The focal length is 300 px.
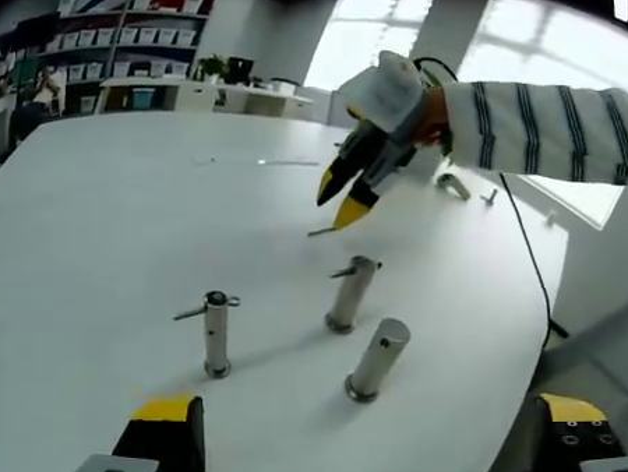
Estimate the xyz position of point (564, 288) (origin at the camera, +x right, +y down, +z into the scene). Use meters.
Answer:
(1.963, 0.361, 1.695)

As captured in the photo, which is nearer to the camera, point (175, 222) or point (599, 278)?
point (175, 222)

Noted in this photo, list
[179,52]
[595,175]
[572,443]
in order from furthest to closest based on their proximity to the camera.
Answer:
[179,52]
[595,175]
[572,443]

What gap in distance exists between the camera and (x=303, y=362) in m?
0.200

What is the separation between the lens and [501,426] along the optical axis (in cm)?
16.9

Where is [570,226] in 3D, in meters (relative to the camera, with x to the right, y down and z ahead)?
(1.941, -0.141, 1.652)

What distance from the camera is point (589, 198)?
1536 millimetres

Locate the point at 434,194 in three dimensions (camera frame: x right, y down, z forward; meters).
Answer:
(0.333, -0.122, 0.775)

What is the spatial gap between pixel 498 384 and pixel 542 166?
0.225 meters

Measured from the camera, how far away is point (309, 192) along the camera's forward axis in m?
0.497

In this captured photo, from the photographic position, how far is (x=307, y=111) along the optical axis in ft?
10.444

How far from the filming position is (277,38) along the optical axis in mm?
4478

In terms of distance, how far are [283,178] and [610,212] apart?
238.9cm

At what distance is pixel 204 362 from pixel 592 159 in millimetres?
383

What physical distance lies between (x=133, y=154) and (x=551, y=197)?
253.0 centimetres

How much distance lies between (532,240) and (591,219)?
163.1 cm

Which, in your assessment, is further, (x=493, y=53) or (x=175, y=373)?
(x=493, y=53)

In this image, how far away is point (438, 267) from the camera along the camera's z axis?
1.265 feet

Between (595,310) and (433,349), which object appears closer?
(433,349)

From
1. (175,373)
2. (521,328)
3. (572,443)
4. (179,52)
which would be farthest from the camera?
(179,52)

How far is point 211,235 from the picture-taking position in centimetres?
31.3

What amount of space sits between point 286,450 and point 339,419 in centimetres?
4.3

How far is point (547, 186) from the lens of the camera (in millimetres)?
1809
